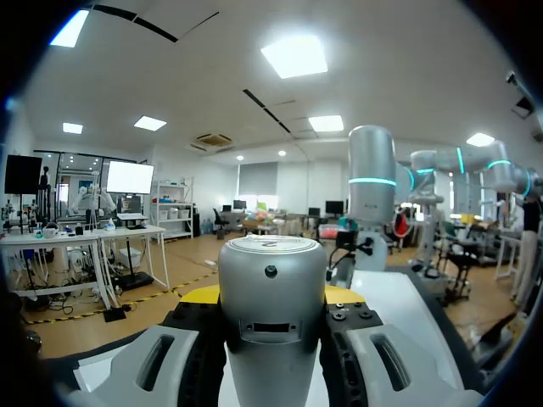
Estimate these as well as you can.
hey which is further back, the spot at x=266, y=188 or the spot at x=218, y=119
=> spot at x=266, y=188
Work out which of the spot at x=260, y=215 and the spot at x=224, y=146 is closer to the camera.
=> spot at x=260, y=215
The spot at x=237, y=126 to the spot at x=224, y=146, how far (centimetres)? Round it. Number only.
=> 137
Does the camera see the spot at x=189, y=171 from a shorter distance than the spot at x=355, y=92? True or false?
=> False
